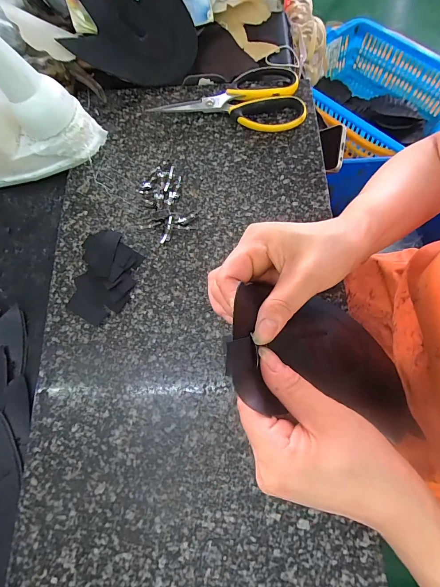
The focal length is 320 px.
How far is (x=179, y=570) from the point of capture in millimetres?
305

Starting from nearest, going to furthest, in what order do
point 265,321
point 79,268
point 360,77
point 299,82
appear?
point 265,321 < point 79,268 < point 299,82 < point 360,77

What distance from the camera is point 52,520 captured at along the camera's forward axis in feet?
1.072

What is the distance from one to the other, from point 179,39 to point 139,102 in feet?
0.354

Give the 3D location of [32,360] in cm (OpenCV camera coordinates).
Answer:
(-21.7, 7.6, 38.5)

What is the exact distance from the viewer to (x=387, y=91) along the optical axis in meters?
1.230

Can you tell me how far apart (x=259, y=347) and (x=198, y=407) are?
0.540 ft

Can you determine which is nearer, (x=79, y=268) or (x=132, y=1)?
(x=79, y=268)

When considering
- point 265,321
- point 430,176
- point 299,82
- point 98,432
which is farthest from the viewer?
point 299,82

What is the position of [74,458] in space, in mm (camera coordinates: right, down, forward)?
(-148, 167, 339)

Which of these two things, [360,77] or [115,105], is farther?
[360,77]

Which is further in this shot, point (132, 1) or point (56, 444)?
point (132, 1)

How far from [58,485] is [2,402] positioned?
0.107 m

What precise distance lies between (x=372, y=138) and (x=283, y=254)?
100.5 centimetres

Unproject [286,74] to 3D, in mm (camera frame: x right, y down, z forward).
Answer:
(96, -318, 443)

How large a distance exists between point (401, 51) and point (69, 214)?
134.9 cm

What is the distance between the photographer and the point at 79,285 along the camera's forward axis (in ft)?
1.269

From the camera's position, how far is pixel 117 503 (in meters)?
0.324

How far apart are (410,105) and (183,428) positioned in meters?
1.448

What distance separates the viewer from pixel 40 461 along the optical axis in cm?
34.1

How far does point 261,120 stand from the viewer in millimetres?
435

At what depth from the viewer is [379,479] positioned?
0.571ft

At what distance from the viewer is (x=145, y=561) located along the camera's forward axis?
309mm
